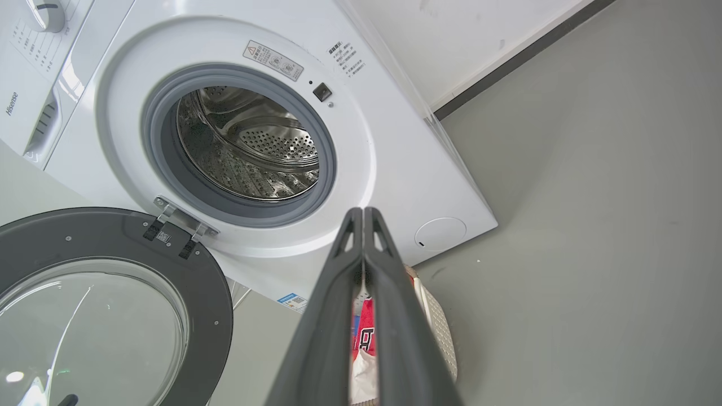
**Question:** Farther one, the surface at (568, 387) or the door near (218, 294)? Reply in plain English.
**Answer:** The farther one is the door near (218, 294).

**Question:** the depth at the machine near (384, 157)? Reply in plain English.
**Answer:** Roughly 48.6 cm from the viewpoint.

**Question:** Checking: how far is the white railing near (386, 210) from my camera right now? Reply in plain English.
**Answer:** I can't see the white railing here.

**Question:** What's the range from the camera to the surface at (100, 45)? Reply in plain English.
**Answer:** It's roughly 37.1 cm from the lens.

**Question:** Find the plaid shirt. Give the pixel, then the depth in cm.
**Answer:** No plaid shirt in view, so I can't say.

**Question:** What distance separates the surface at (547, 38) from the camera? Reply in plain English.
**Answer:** Depth: 88.1 cm.

